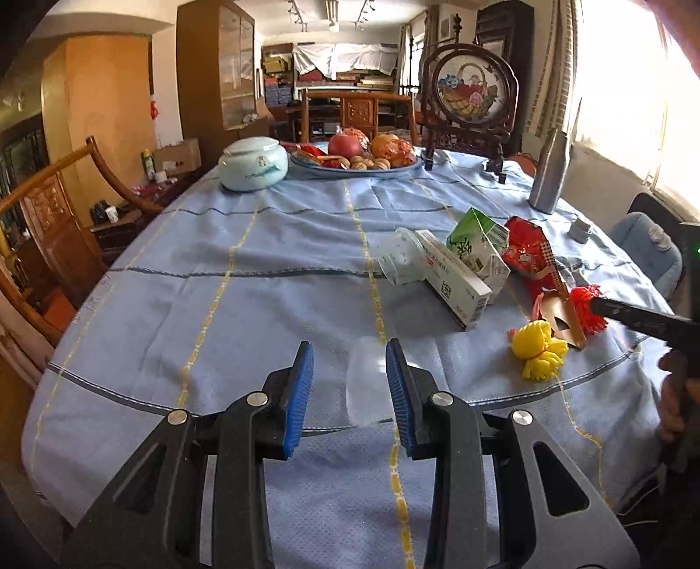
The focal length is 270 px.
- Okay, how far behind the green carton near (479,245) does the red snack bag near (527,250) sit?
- ~1.8in.
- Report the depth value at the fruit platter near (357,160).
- ~21.1in.
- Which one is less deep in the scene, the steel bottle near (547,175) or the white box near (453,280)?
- The white box.
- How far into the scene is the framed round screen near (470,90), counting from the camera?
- ~19.7in.
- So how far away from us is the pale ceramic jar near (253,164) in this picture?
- ~16.5in.
